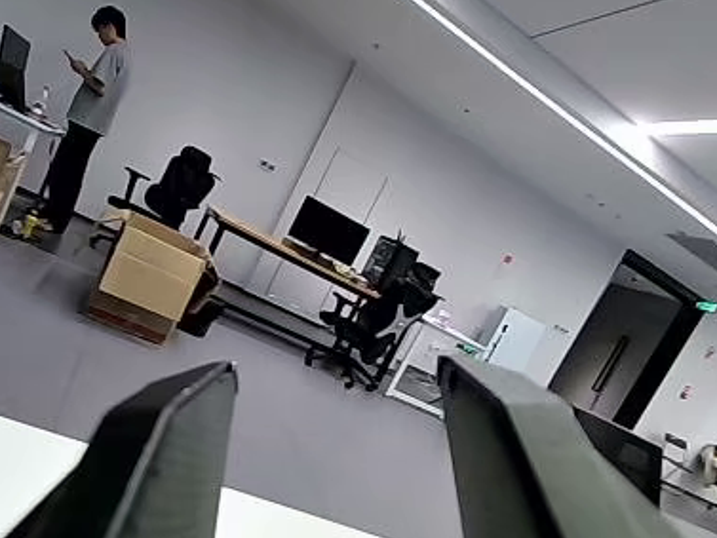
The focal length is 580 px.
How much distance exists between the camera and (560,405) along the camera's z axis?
7.7 centimetres

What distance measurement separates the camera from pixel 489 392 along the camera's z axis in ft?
0.26

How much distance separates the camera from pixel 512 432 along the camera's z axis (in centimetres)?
7.2

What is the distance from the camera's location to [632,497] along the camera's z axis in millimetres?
66

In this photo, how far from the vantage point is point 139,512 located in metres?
0.06

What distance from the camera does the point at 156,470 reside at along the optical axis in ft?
0.22
